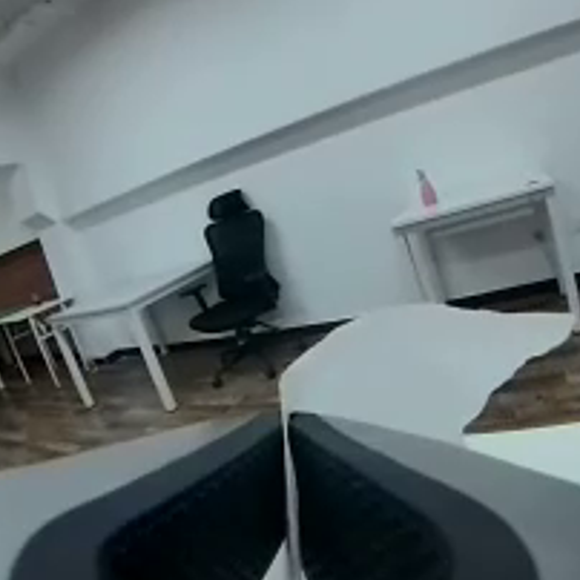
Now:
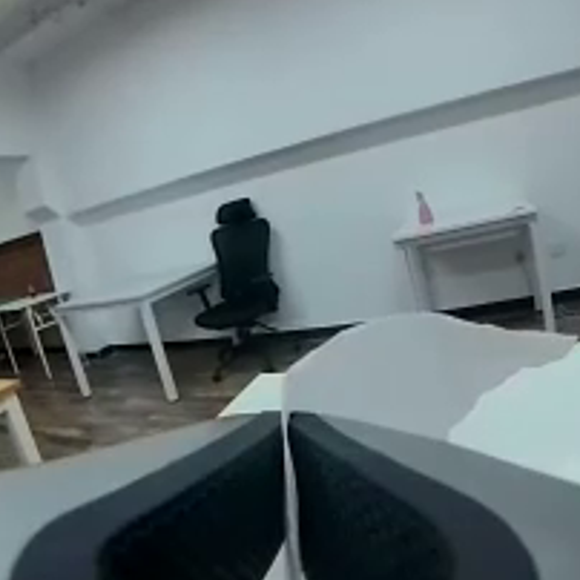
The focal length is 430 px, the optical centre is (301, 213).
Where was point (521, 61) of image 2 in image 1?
[524, 13]
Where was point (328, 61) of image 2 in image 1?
[309, 33]
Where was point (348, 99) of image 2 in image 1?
[334, 72]
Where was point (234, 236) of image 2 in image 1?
[227, 232]
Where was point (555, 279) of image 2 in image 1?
[579, 258]
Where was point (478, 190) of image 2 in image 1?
[486, 164]
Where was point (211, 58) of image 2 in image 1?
[186, 44]
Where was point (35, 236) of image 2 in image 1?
[35, 244]
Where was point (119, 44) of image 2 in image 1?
[94, 39]
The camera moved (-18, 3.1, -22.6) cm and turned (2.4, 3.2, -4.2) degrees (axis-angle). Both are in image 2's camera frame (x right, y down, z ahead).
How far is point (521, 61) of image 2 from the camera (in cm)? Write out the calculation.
Same point in image 1: (524, 13)
Lens distortion: too large to triangulate
Estimated depth ≈ 214.1 cm
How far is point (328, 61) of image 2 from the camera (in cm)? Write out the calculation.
Same point in image 1: (309, 33)
Lens distortion: too large to triangulate
Estimated depth ≈ 252.4 cm
